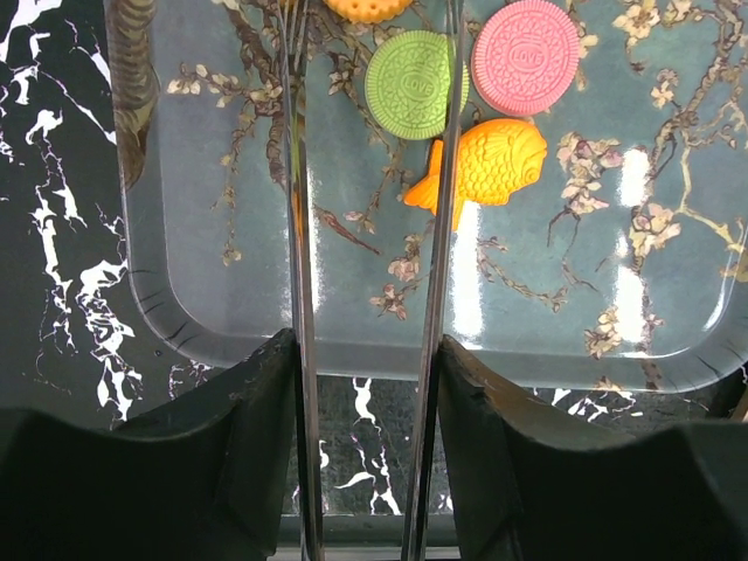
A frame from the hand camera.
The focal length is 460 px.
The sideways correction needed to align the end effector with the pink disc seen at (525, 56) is 6.5 centimeters right.
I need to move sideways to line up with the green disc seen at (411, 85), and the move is 1.7 centimeters right.
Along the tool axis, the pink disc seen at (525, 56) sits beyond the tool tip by 11.6 centimeters.
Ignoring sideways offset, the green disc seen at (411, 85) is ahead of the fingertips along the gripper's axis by 10.9 centimeters.
